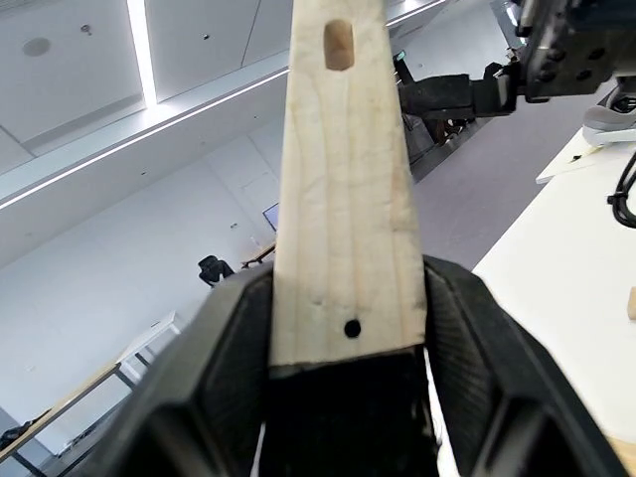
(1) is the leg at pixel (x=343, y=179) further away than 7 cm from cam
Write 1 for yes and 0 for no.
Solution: 1
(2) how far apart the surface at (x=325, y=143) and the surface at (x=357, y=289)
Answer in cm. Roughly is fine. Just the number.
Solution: 4
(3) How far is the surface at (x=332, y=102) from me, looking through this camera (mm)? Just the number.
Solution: 93
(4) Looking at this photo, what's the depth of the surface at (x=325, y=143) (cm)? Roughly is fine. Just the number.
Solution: 9
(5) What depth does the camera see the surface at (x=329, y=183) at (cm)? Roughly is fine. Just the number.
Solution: 9
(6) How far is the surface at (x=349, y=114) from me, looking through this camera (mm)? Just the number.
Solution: 92
